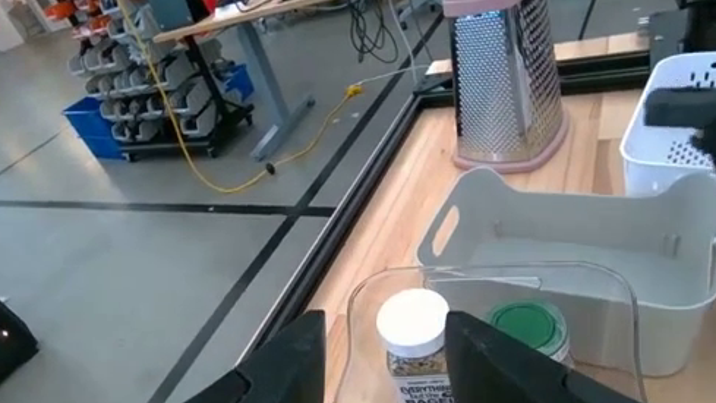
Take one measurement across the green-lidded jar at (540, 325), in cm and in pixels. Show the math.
True size ≈ 4.2 cm
Opposite edges: (504, 306), (568, 341)
Size in pixels = √((568 − 504)² + (341 − 306)²) = 73 px
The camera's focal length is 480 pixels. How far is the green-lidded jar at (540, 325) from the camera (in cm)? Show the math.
Depth = focal length × true size / size in pixels = 480 × 4.2 / 73 = 27.6 cm
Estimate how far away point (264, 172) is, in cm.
271.6
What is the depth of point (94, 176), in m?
3.468
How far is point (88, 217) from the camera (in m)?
2.967
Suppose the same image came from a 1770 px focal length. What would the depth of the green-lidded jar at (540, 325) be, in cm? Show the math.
Depth = focal length × true size / size in pixels = 1770 × 4.2 / 73 = 101.8 cm
